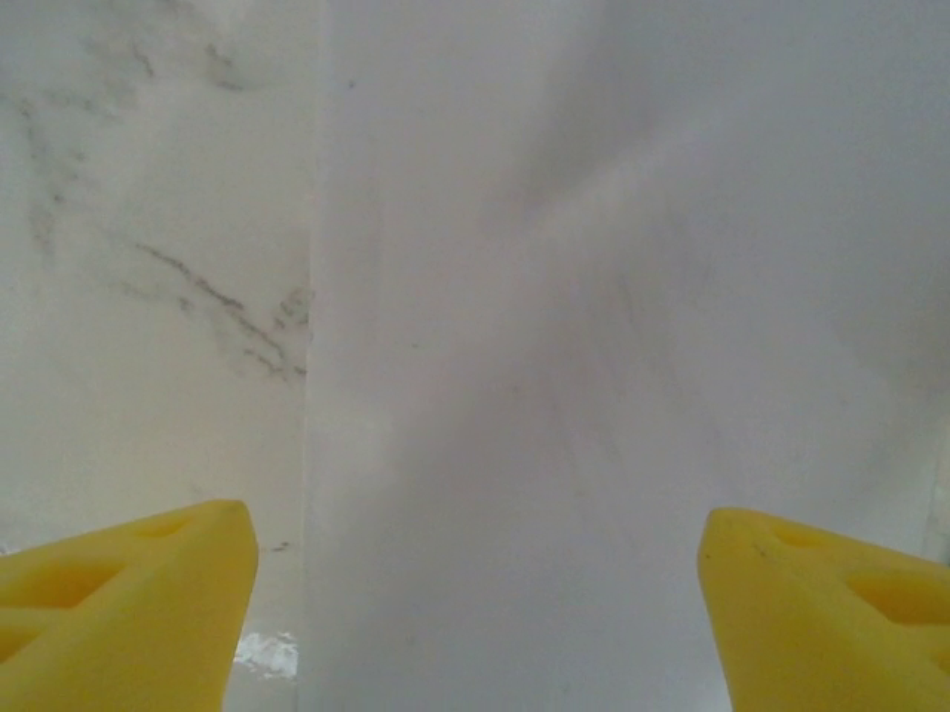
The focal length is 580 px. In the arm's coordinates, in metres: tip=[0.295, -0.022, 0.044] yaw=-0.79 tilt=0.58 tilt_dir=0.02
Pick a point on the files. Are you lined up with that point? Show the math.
Files: at (594, 341)
Where the gripper would land: (413, 472)
Error right in the picture ≈ 0.045 m
Error up in the picture ≈ 0.027 m
Picture right, in the arm's axes = (cos(yaw), sin(yaw)) = (cos(-0.79), sin(-0.79)) = (0.704, -0.710)
Picture up, in the arm's axes = (-sin(yaw), cos(yaw)) = (0.710, 0.704)
Move = error right × picture right + error up × picture up = 0.045 × (0.704, -0.710) + 0.027 × (0.710, 0.704) = (0.051, -0.013) m
Goal = tip + move = (0.295, -0.022) + (0.051, -0.013) = (0.346, -0.035) m
Distance to move = √(0.051² + (-0.013)²) = 0.053 m
Lined up (within 0.02 m)? 0.053 ≥ 0.02, so no
